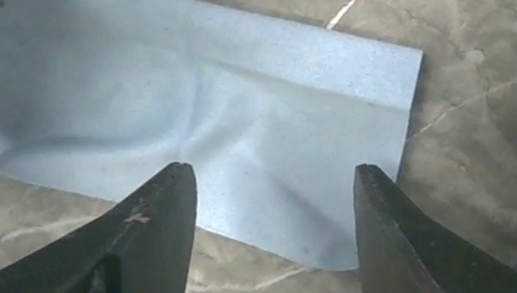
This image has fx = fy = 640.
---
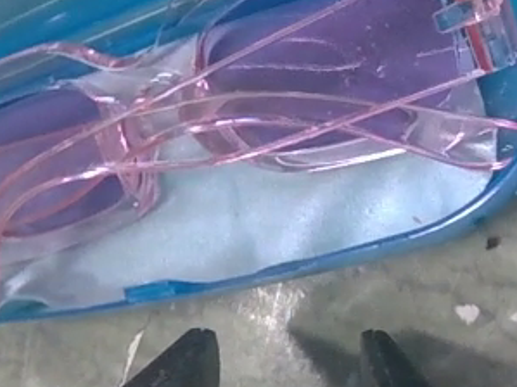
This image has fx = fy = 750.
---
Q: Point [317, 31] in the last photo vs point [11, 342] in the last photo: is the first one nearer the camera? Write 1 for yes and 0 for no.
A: 1
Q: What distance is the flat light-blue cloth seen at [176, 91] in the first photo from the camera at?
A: 18.2 cm
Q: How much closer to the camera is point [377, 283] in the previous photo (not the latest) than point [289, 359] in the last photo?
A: 6.3 cm
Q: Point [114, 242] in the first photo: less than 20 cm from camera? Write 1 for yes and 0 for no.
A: 1
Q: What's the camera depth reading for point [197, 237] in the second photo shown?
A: 15.4 cm
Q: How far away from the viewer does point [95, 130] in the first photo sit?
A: 19.5 cm
